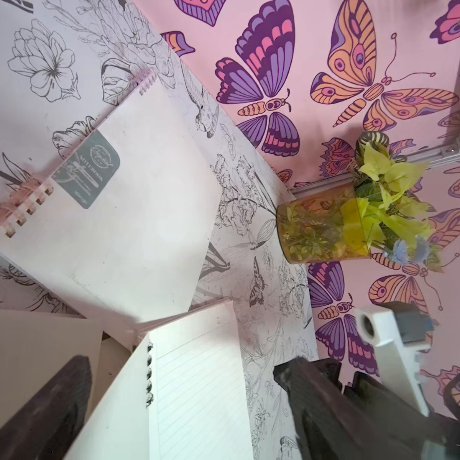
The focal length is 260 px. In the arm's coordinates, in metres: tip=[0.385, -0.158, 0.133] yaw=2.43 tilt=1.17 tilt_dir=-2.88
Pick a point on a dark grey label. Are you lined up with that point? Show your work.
Dark grey label: pixel (85, 173)
Spot straight below the gripper: (37, 359)
Gap right in the picture ≈ 0.003 m
Gap up in the picture ≈ 0.127 m
Picture right, in the arm's axes = (cos(yaw), sin(yaw)) = (cos(2.43), sin(2.43)) = (-0.757, 0.653)
Picture up, in the arm's axes = (-sin(yaw), cos(yaw)) = (-0.653, -0.757)
Move = gap right × picture right + gap up × picture up = 0.003 × (-0.757, 0.653) + 0.127 × (-0.653, -0.757) = (-0.085, -0.094) m
Goal = tip + move = (0.385, -0.158) + (-0.085, -0.094) = (0.300, -0.252) m
Length of the move = √((-0.085)² + (-0.094)²) = 0.127 m
Lined up (within 0.02 m)? 0.127 ≥ 0.02, so no
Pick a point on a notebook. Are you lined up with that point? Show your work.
Notebook: pixel (105, 230)
Spot straight below the gripper: (37, 359)
Gap right in the picture ≈ 0.028 m
Gap up in the picture ≈ 0.088 m
Picture right, in the arm's axes = (cos(yaw), sin(yaw)) = (cos(2.43), sin(2.43)) = (-0.757, 0.653)
Picture up, in the arm's axes = (-sin(yaw), cos(yaw)) = (-0.653, -0.757)
Move = gap right × picture right + gap up × picture up = 0.028 × (-0.757, 0.653) + 0.088 × (-0.653, -0.757) = (-0.079, -0.048) m
Goal = tip + move = (0.385, -0.158) + (-0.079, -0.048) = (0.306, -0.206) m
Length of the move = √((-0.079)² + (-0.048)²) = 0.092 m
Lined up (within 0.02 m)? 0.092 ≥ 0.02, so no
